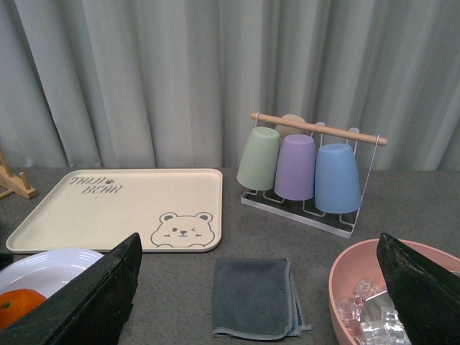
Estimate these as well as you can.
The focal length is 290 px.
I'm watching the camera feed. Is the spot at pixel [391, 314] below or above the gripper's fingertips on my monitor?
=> below
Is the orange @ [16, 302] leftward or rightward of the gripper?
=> left
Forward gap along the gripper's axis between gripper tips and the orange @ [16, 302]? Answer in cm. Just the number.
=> 14.1
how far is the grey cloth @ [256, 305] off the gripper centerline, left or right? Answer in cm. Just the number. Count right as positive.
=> 2.7
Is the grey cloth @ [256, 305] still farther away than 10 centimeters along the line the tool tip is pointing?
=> yes
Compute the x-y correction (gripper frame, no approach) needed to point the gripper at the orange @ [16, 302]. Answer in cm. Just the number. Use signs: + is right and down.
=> -26.4, 23.1
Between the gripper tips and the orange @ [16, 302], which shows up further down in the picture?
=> the orange @ [16, 302]
